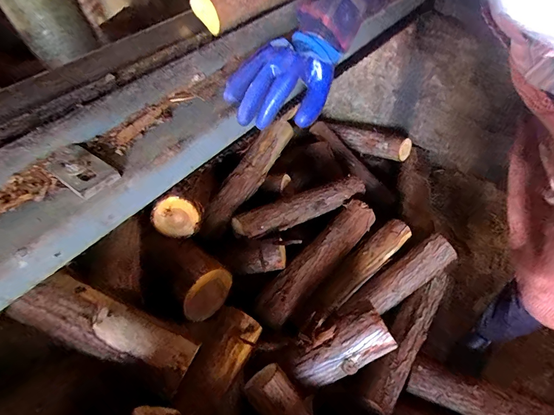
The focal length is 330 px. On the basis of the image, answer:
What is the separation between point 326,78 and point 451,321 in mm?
1092

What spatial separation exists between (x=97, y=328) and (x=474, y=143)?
1.39 metres

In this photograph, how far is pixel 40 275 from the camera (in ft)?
1.03

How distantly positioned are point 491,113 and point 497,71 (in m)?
0.16

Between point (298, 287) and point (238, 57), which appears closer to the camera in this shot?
point (238, 57)

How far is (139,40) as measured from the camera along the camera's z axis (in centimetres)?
54.1

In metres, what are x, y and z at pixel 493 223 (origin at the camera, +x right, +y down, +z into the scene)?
(0.838, 0.062, 1.241)

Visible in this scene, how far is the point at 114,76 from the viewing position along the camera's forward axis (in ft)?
1.65

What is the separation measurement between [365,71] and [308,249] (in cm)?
87.6

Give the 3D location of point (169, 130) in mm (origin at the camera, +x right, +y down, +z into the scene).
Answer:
(-121, -88, 389)

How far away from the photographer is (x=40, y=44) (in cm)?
96.2

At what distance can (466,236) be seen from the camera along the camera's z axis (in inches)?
49.91

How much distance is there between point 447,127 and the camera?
4.424ft

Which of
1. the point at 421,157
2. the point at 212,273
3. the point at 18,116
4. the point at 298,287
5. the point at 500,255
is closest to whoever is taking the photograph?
the point at 18,116

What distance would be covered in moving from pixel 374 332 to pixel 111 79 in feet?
2.33

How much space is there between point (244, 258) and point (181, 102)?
617 millimetres

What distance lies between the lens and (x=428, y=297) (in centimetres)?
101.1

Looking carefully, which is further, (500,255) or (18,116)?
(500,255)

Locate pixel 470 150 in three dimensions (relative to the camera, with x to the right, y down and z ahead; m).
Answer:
(0.800, -0.236, 1.328)

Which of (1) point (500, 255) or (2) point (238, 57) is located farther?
(1) point (500, 255)

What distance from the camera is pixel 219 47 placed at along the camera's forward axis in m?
0.48

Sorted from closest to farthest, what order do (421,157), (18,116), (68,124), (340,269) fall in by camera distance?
(68,124) → (18,116) → (340,269) → (421,157)

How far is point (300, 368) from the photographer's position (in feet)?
2.53
